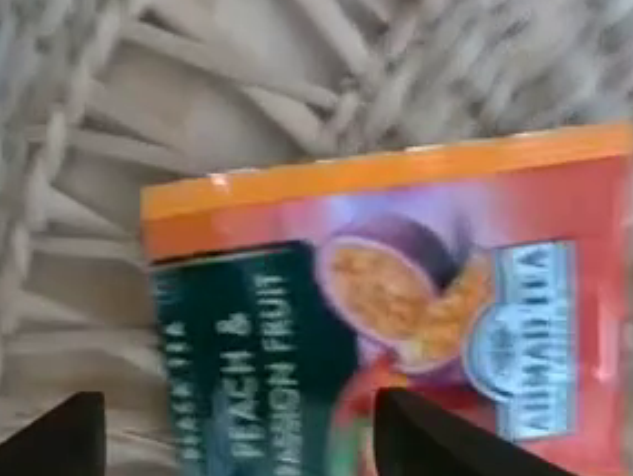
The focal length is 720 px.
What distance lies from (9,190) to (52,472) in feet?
0.169

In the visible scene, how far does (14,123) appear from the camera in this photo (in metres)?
0.105

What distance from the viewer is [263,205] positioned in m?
0.114

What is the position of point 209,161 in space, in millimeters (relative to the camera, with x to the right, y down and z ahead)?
(-17, -12, 114)

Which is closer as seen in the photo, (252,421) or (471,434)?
(471,434)

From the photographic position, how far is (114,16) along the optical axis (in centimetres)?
10.7

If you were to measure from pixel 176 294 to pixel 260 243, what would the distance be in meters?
0.016

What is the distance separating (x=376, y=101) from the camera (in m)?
0.119

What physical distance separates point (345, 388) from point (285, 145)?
4.1cm

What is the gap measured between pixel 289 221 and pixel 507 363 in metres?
0.045

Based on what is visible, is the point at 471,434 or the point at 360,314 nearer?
the point at 471,434

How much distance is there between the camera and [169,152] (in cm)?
11.2

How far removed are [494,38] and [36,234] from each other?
0.256 ft

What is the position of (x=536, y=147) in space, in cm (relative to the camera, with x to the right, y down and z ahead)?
(3.4, -1.4, 12.4)

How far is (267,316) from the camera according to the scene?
11.6 centimetres

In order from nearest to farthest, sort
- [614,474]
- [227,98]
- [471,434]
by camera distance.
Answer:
[471,434], [227,98], [614,474]

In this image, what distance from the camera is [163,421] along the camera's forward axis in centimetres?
11.9

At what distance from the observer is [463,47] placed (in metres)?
0.121

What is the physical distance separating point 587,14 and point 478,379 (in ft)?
0.198

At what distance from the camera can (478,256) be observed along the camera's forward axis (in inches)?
4.86

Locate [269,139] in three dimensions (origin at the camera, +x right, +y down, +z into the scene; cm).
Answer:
(-0.8, -1.5, 11.6)

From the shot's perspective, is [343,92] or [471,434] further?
[343,92]

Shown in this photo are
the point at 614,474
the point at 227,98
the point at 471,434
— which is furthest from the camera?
the point at 614,474
